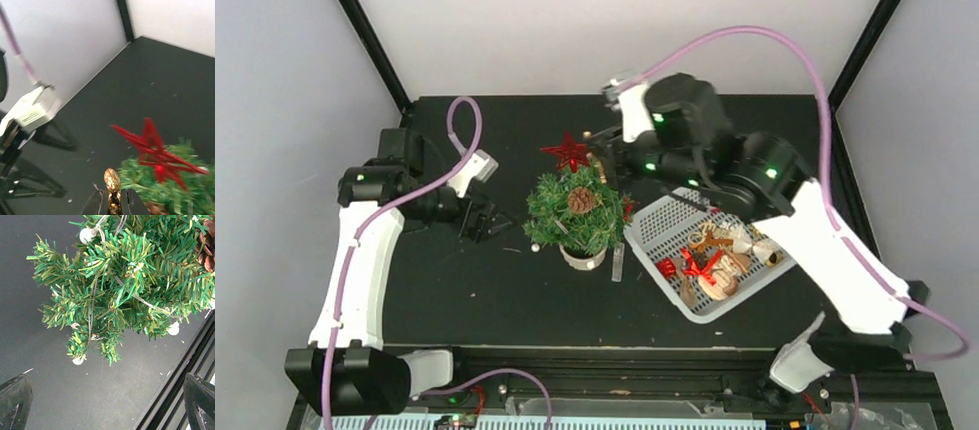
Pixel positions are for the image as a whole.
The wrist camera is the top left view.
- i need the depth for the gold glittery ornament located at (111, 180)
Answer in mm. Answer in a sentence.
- Looking through the camera, the gold glittery ornament located at (111, 180) is about 86 millimeters away.
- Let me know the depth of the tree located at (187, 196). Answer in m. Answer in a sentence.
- From the viewpoint of this photo, the tree located at (187, 196) is 0.240 meters away.
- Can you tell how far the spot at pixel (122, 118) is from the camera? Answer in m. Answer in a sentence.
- From the viewpoint of this photo, the spot at pixel (122, 118) is 0.667 meters away.
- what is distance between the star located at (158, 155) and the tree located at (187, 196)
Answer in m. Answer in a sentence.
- In the real scene, the star located at (158, 155) and the tree located at (187, 196) are separated by 0.082 meters, point to point.
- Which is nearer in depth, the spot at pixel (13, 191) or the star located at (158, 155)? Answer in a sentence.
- Checking the spot at pixel (13, 191) against the star located at (158, 155), the one with less depth is the star located at (158, 155).
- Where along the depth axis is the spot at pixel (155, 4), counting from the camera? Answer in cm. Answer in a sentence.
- From the viewpoint of this photo, the spot at pixel (155, 4) is 73.9 centimeters away.
